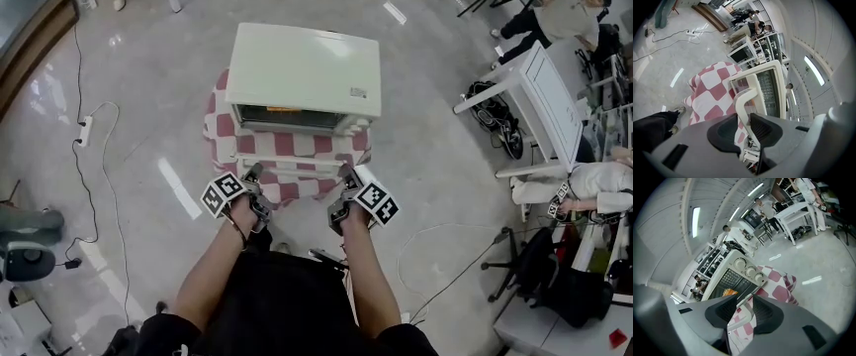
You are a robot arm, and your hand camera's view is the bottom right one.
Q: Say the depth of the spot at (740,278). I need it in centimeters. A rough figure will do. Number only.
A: 52
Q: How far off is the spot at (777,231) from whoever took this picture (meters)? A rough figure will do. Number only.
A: 1.87
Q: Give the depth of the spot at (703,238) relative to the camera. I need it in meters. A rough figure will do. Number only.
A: 2.47
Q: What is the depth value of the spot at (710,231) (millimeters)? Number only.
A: 2719
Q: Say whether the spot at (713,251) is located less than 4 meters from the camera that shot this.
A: Yes.
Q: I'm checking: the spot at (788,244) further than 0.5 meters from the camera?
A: Yes.
